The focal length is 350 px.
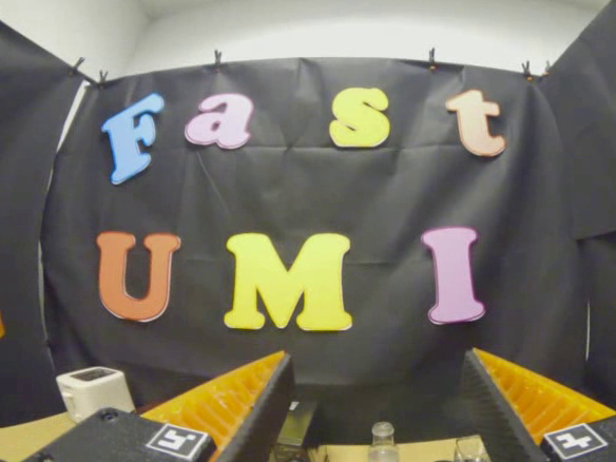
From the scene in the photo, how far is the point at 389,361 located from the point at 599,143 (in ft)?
3.10

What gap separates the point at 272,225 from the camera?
39.01 inches

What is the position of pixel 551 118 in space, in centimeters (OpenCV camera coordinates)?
(84.4, -46.3, 91.3)

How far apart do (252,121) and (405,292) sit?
77.5 centimetres

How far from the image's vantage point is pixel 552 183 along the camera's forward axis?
0.87 metres

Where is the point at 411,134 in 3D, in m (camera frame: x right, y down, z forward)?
(0.325, -0.354, 1.012)

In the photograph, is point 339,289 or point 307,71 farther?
point 307,71

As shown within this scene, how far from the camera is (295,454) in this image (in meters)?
0.44

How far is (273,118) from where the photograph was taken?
1.07m

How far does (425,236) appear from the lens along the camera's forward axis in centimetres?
91.3

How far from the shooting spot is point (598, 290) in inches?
26.87

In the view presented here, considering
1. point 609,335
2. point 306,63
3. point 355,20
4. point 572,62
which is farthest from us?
point 355,20

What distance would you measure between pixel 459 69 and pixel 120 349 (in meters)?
1.63

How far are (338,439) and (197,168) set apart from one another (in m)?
1.01

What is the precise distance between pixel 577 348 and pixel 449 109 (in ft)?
3.25

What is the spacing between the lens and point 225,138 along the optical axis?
1.04 metres

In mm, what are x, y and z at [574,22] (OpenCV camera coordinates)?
(1806, -1748, 1395)

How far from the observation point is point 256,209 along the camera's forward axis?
3.293 feet

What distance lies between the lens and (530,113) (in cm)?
95.0

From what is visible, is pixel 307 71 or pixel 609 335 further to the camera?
pixel 307 71

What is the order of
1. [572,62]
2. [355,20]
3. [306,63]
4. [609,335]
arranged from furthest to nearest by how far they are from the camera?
1. [355,20]
2. [306,63]
3. [572,62]
4. [609,335]

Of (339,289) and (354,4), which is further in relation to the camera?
(354,4)

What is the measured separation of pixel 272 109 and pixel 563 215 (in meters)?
1.04
